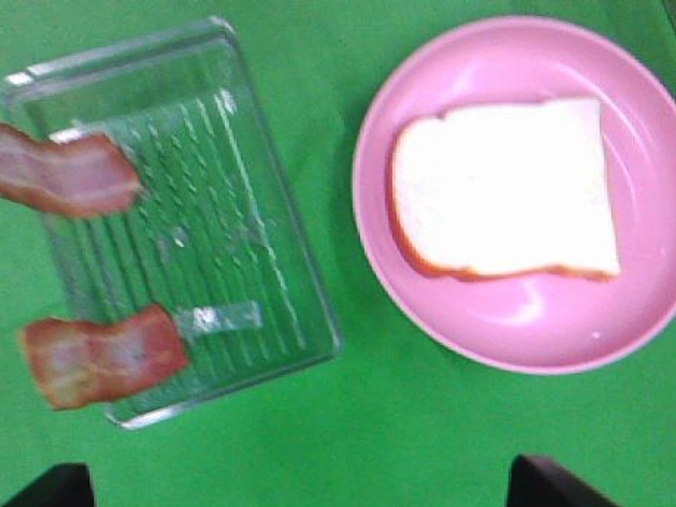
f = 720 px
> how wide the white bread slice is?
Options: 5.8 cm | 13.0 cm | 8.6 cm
13.0 cm
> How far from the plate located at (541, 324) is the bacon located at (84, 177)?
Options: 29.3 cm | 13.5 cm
29.3 cm
